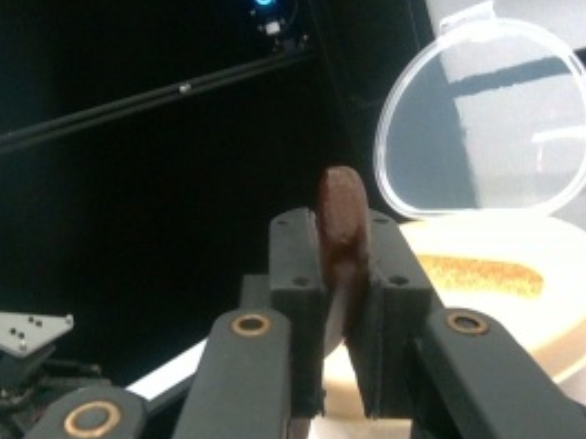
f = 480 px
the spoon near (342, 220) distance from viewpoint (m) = 0.087
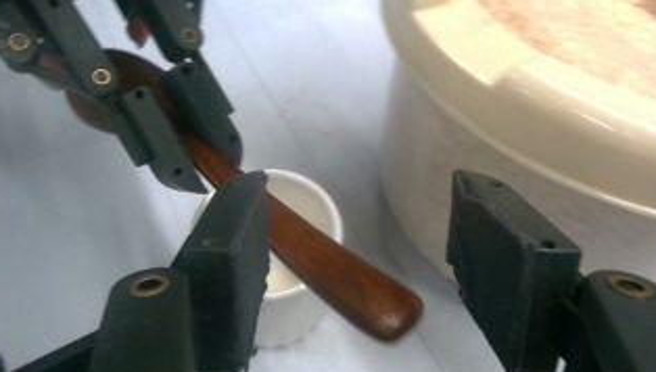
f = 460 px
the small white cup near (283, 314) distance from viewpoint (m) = 0.189
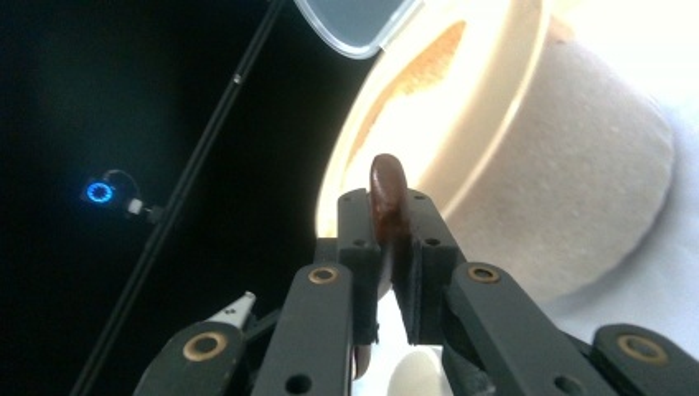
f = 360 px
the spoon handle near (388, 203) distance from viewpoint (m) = 0.086
